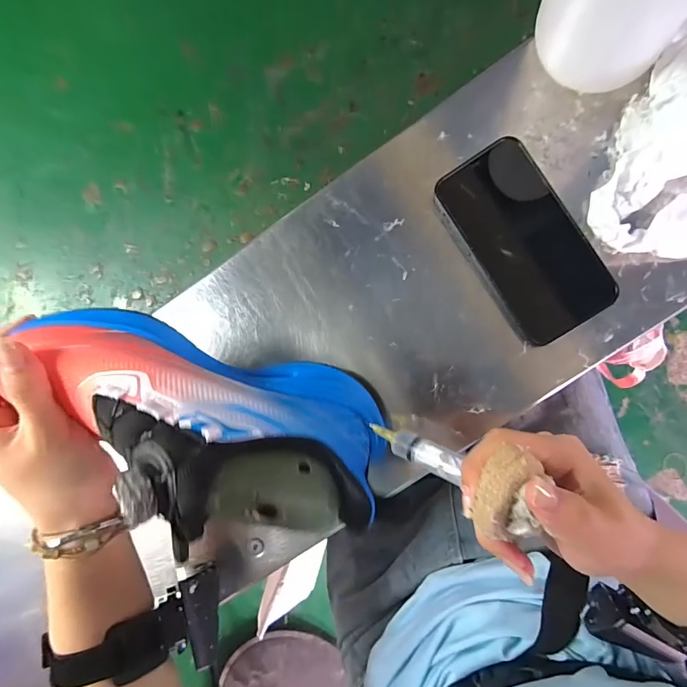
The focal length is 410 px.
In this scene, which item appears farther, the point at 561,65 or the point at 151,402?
the point at 561,65

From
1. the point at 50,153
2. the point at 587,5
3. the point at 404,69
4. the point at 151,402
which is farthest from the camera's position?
the point at 50,153

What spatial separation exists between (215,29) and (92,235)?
0.720 ft

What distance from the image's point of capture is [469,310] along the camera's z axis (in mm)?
318

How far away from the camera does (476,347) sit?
314mm

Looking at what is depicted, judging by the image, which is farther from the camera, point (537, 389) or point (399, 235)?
point (399, 235)

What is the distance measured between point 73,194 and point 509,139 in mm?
395

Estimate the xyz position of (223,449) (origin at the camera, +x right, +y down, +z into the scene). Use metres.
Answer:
(-0.061, 0.057, 0.215)

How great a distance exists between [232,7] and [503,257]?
0.339m

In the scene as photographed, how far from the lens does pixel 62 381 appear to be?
0.248 meters

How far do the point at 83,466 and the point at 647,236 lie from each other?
1.336 feet

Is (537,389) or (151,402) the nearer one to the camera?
(151,402)

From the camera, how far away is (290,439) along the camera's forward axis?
0.758 ft

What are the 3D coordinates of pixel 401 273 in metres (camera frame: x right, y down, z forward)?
(0.048, -0.053, 0.330)

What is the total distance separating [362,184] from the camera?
1.131 feet

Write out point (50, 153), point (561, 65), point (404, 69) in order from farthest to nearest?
point (50, 153) → point (404, 69) → point (561, 65)

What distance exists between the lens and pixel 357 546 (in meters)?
0.440

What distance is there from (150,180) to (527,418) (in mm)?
451

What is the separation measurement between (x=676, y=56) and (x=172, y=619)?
1.740ft

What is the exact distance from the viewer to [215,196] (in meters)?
0.397

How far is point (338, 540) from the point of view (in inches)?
17.96

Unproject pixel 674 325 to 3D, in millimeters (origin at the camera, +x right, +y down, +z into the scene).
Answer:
(806, -40, 942)

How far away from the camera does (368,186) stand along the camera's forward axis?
0.343 meters
